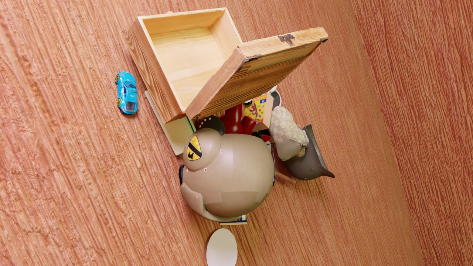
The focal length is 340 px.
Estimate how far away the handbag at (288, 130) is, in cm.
117.2
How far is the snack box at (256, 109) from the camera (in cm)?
117.8
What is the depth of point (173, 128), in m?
0.864
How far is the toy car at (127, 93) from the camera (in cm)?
80.1
